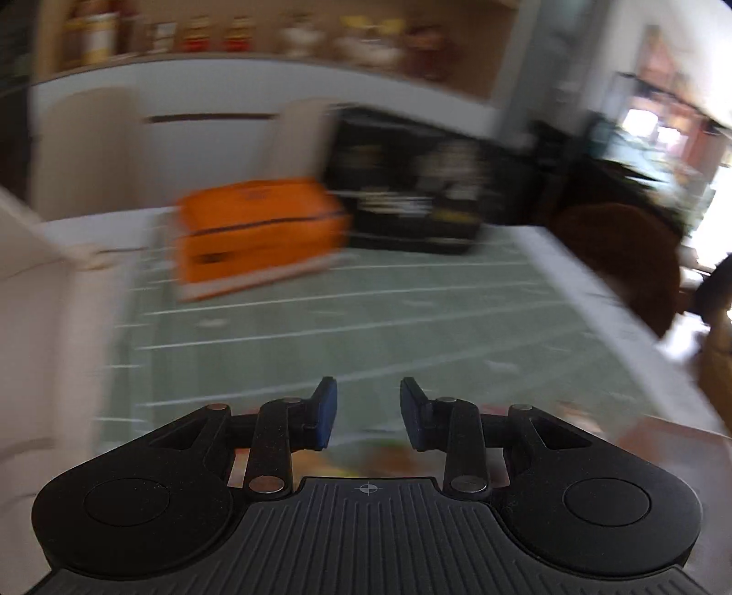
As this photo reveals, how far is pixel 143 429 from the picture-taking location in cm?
17.0

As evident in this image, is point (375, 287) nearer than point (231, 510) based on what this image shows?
No

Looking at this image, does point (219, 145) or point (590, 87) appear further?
point (590, 87)

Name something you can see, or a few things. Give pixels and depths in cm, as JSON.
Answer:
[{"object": "black gift box", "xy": [411, 202], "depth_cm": 37.3}, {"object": "orange packet", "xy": [255, 233], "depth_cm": 25.7}]

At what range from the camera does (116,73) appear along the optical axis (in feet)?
2.00

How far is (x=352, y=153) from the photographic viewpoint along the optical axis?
1.079 feet

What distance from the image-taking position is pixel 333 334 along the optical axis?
0.27 m

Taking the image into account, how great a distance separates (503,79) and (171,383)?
56.71 inches

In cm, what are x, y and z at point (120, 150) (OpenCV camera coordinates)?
(-68.0, -41.9, 69.4)

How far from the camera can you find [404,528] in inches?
1.93

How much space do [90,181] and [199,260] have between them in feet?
2.81

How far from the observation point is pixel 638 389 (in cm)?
30.3

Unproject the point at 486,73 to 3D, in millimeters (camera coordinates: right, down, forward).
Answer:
(496, -948, 1127)

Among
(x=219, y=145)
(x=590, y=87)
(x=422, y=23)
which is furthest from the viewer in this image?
(x=590, y=87)

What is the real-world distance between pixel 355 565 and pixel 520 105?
9.537 feet

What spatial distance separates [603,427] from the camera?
0.826 ft

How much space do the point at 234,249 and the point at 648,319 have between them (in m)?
1.01

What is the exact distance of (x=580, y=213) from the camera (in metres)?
0.92
